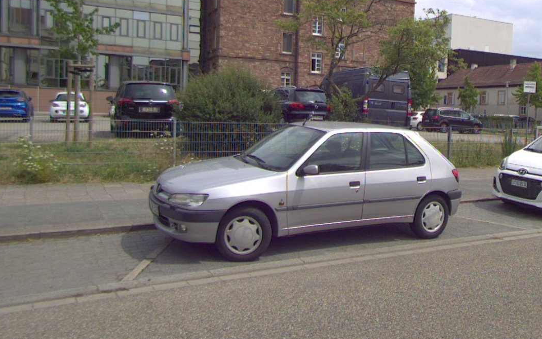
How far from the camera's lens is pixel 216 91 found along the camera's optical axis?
480 inches

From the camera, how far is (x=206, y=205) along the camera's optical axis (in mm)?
5246

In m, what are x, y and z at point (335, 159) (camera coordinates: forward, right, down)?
(6.43, 0.84, -0.12)

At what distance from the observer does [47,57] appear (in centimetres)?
4419

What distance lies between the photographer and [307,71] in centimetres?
5144

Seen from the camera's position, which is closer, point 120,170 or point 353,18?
point 120,170

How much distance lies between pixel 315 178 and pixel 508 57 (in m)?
73.6

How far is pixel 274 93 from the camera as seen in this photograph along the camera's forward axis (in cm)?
1344

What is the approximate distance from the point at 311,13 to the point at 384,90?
225 inches

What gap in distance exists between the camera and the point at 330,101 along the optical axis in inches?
572

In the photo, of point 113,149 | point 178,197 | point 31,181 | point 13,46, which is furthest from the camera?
point 13,46

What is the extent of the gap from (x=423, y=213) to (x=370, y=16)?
8.43 metres

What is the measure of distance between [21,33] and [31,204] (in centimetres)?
4085

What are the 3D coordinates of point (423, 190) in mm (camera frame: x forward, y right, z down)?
(6458, 2005, 266)

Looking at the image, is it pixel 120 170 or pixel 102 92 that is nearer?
pixel 120 170

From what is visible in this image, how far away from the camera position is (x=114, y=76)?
151 ft

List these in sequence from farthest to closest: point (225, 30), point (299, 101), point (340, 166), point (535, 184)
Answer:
point (225, 30)
point (299, 101)
point (535, 184)
point (340, 166)

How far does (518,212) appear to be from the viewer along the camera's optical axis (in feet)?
25.9

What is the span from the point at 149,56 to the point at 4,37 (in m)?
12.5

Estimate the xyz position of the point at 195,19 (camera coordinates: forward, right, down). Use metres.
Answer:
(52.29, -7.59, -14.69)

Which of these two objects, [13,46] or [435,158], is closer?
[435,158]

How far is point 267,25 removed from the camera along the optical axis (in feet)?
164

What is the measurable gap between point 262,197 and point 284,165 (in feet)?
1.36
